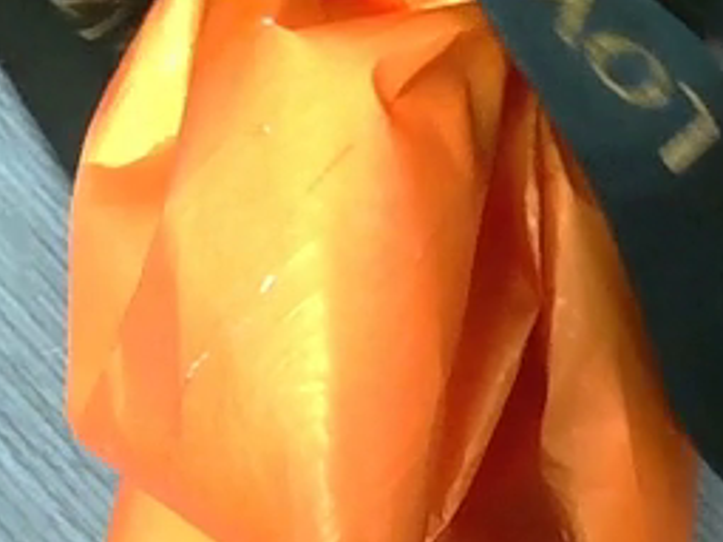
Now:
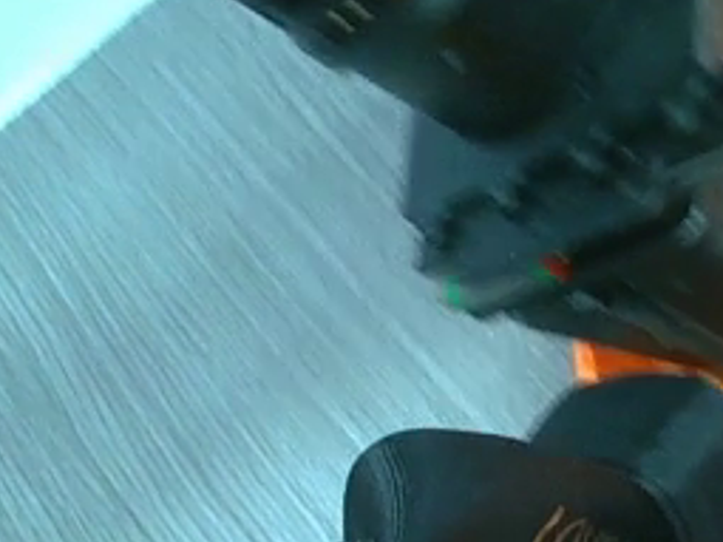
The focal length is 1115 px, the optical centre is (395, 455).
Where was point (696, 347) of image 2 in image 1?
out of view
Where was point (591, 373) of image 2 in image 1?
out of view
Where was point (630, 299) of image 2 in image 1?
out of view
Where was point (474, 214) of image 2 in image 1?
out of view
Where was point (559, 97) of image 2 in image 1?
out of view
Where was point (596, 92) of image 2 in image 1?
out of view
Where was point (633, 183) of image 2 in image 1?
out of view
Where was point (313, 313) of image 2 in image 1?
out of view
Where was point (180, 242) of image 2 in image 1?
out of view
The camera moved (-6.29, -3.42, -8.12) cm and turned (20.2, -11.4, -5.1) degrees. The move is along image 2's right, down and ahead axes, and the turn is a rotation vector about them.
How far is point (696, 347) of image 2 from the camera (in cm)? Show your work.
Match in image 1: out of view, so can't triangulate
Depth ≈ 22.8 cm
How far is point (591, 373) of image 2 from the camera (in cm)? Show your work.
Match in image 1: out of view, so can't triangulate
Depth ≈ 27.6 cm
